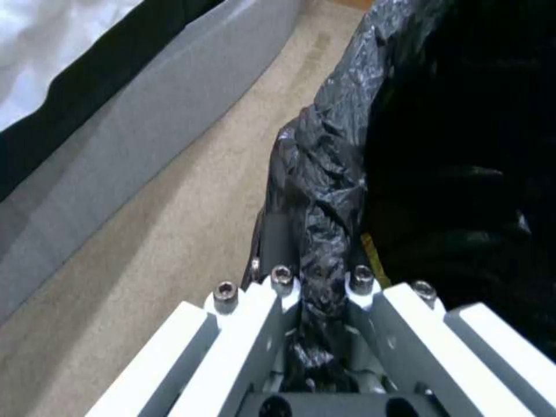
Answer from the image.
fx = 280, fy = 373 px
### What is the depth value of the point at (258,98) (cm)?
77.8 centimeters

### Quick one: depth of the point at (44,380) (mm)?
420 millimeters

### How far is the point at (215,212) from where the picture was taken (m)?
0.585 meters

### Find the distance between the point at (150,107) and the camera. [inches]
21.3 inches

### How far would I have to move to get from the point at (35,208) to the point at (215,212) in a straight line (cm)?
28.9 centimeters

